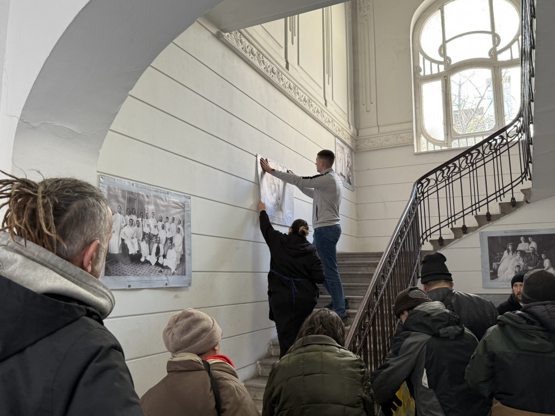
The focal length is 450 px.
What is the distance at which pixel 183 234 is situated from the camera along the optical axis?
3716 mm

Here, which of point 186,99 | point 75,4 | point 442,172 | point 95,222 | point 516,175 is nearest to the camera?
point 95,222

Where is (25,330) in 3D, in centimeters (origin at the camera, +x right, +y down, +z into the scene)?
(-47, 23, 84)

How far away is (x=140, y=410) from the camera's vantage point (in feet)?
2.82

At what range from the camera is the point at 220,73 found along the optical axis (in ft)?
14.9

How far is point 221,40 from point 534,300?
12.1 feet

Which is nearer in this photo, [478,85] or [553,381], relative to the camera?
[553,381]

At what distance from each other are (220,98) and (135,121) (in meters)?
1.31

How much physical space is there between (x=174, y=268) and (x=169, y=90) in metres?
1.49

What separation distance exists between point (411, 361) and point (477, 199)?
18.0ft

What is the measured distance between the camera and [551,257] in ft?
17.8

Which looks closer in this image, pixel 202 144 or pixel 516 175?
pixel 202 144

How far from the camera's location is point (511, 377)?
2152 millimetres

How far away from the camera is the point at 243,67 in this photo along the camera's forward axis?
4989 mm

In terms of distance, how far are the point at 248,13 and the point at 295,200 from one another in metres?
2.39

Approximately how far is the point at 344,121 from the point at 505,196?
3.01 meters

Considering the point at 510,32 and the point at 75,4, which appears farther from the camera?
the point at 510,32

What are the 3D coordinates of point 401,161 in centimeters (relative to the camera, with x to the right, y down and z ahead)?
(239, -90, 864)

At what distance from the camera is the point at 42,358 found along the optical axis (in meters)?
0.84

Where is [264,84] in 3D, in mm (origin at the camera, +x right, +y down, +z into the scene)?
(-160, -1489, 5390)

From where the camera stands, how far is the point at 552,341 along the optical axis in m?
2.11

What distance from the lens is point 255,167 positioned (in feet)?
16.4

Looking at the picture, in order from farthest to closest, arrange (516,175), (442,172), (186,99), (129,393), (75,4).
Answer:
(516,175)
(442,172)
(186,99)
(75,4)
(129,393)
